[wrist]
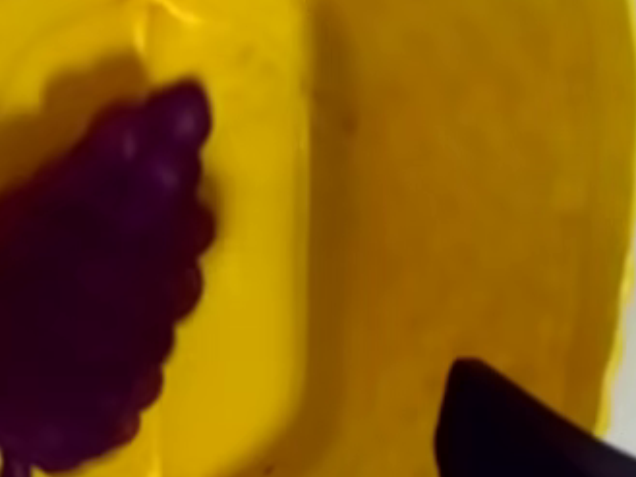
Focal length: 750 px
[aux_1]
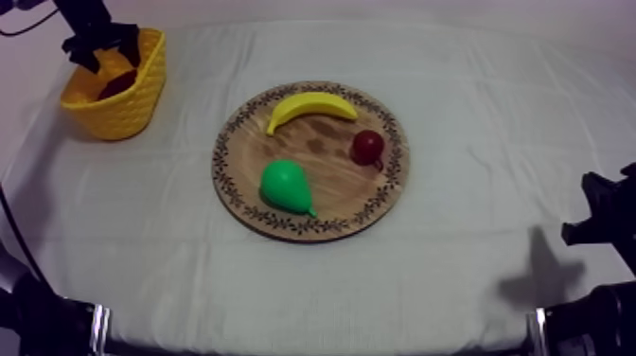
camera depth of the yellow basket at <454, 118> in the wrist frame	19.0cm
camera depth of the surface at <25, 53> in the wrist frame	21.2cm
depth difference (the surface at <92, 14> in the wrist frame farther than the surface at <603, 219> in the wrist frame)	6.9cm
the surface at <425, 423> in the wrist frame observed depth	21.7cm
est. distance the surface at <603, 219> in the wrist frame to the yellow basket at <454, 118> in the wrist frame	5.7cm
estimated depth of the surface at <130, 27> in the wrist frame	21.7cm
